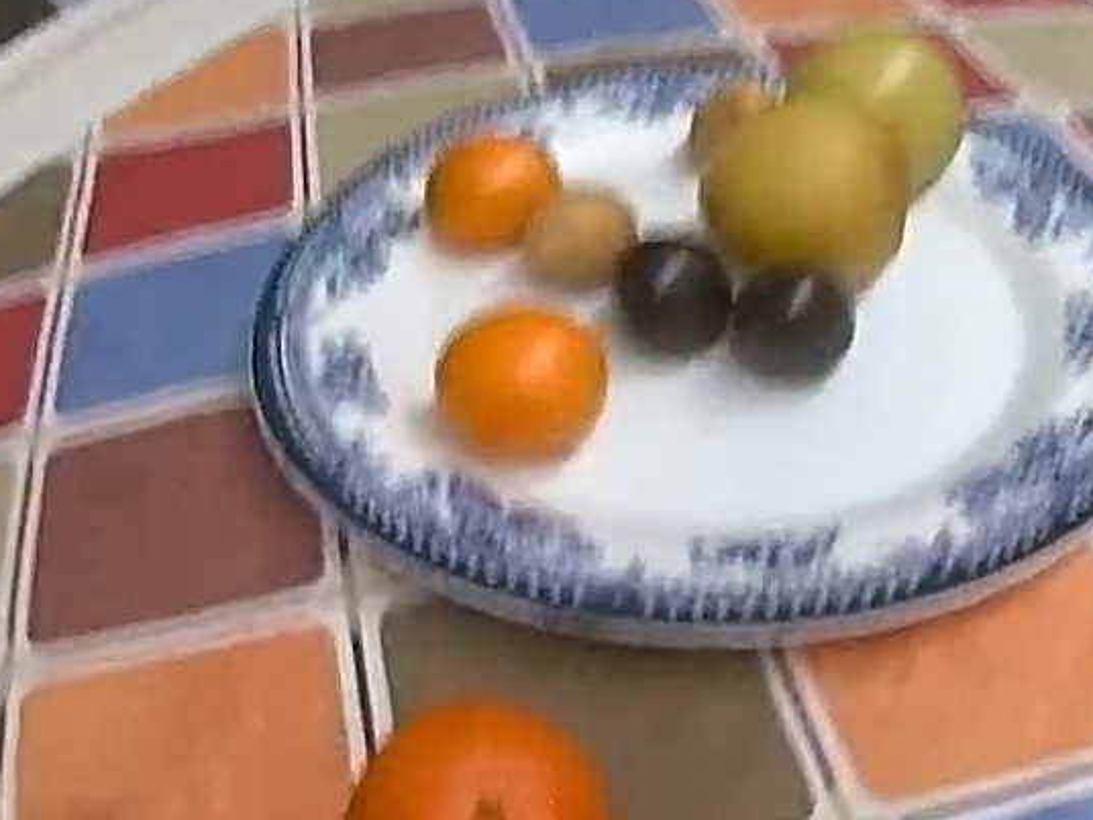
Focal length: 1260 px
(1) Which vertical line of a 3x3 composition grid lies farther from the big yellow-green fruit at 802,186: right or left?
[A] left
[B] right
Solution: [A]
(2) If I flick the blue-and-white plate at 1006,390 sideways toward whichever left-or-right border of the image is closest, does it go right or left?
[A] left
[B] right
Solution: [B]
